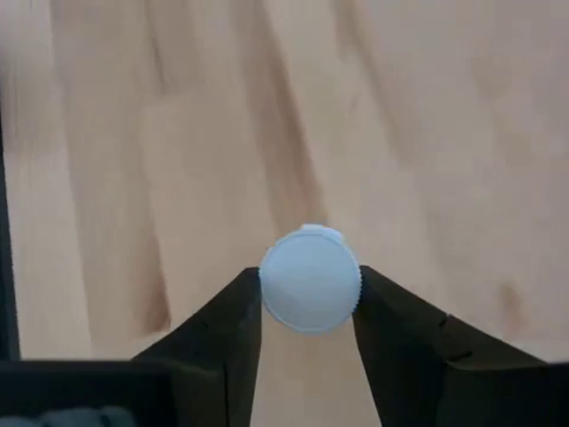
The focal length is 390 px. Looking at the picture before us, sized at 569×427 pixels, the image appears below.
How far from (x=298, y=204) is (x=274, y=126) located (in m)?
0.05

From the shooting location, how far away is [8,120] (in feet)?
0.79

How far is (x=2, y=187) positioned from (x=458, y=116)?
27.1 cm

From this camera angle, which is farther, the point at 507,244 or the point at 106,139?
the point at 106,139

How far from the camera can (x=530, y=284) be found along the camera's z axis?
184 millimetres

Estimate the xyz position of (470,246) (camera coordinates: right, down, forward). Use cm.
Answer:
(9.0, 1.6, 19.1)

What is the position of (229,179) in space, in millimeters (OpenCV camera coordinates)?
(-31, -19, 213)

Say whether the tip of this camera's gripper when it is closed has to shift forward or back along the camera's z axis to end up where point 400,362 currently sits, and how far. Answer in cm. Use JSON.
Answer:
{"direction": "back", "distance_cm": 3.5}

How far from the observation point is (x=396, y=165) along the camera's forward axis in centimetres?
20.3

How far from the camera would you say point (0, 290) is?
0.22 m

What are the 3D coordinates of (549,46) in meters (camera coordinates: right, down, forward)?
(0.139, -0.087, 0.207)

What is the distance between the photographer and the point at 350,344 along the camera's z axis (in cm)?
18.9

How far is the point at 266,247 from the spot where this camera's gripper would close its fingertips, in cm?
9.4

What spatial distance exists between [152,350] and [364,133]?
0.572 ft

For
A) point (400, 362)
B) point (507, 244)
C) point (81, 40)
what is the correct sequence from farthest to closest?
point (81, 40)
point (507, 244)
point (400, 362)

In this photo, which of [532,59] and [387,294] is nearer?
[387,294]

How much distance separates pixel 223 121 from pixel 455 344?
18.5 centimetres

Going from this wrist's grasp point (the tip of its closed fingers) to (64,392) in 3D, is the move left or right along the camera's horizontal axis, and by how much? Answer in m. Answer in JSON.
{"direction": "left", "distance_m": 0.026}

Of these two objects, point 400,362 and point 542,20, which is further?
point 542,20

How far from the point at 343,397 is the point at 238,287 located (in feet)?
0.41

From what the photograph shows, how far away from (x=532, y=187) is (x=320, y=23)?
145mm

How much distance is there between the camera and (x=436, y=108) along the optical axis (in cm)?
20.7

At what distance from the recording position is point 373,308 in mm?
86

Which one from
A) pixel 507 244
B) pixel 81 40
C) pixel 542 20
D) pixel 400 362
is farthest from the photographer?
pixel 81 40

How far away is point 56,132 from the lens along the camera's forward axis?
0.765ft

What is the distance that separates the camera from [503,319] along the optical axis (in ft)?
0.60

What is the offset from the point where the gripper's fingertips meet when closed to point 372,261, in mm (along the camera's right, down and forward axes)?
(39, 5, 86)
